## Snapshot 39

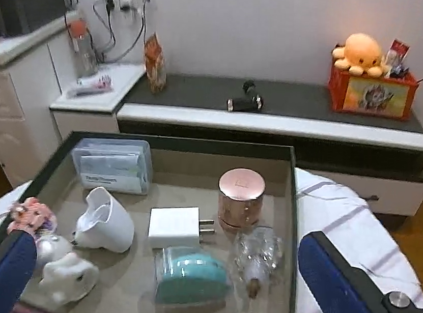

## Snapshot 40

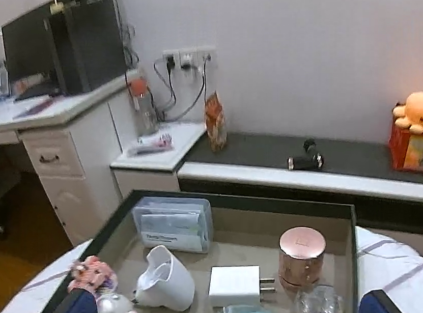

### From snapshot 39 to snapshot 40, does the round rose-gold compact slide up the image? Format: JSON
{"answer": "no"}

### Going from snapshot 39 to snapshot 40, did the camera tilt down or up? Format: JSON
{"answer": "up"}

